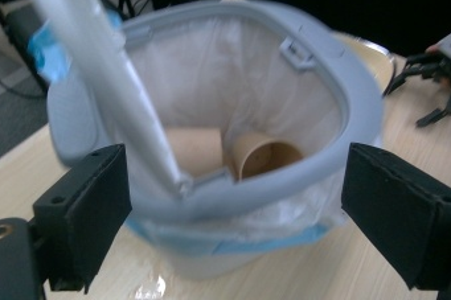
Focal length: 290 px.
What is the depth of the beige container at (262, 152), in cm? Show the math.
True size ≈ 6.7 cm
Opposite edges: (233, 160), (288, 142)
Size in pixels = √((288 − 233)² + (160 − 142)²) = 58 px
Depth = focal length × true size / size in pixels = 290 × 6.7 / 58 = 33.5 cm
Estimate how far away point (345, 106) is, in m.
0.188
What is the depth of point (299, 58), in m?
0.222
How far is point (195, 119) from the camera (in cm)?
35.0
